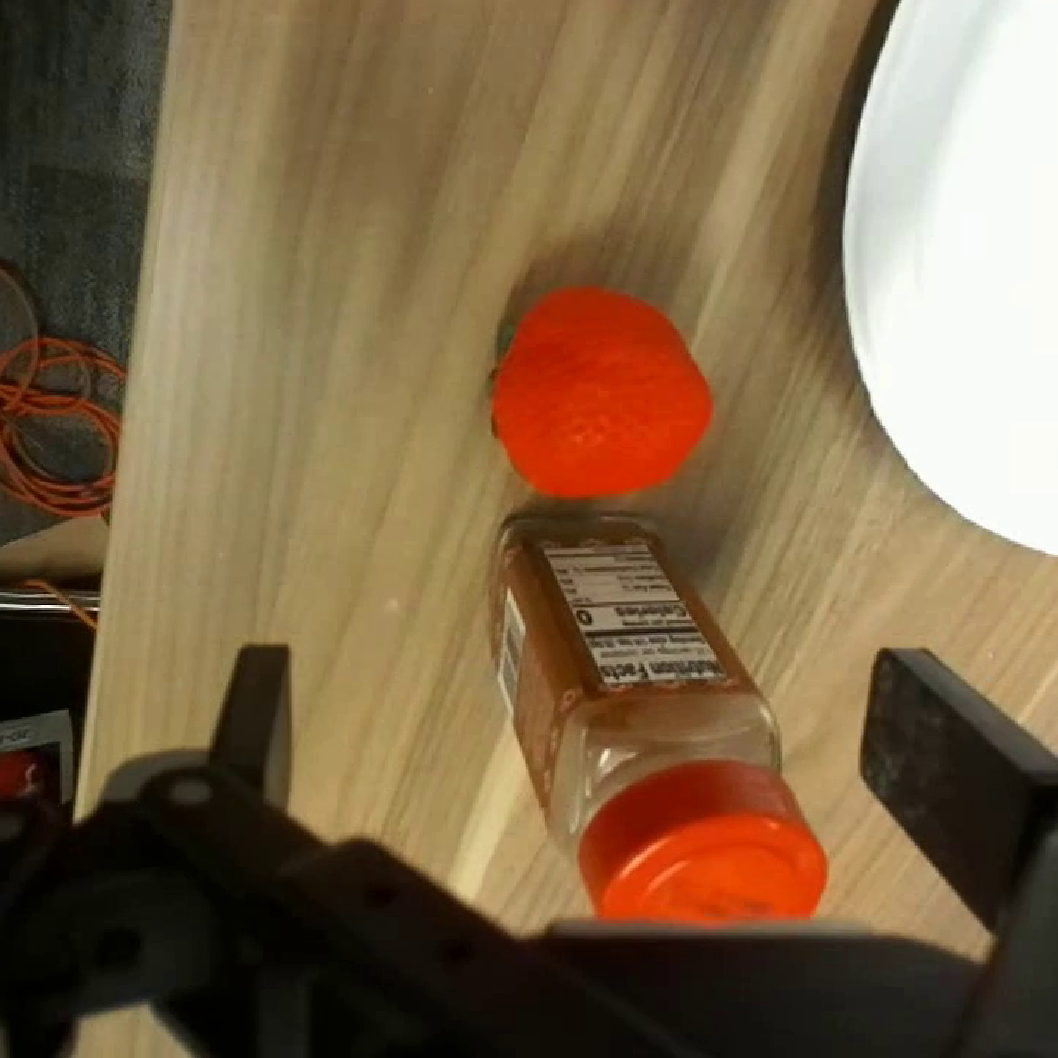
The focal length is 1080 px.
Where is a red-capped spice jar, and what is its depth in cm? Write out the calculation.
Pixel: (645, 725)
Endpoints: (528, 765), (753, 682)
Apparent size = √((753 − 528)² + (765 − 682)²) = 240 px
Actual size ≈ 5.1 cm
Distance from the camera = focal length × actual size / apparent size = 1080 × 5.1 / 240 = 22.9 cm
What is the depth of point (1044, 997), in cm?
7.8
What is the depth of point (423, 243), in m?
0.237
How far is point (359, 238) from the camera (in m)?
0.234
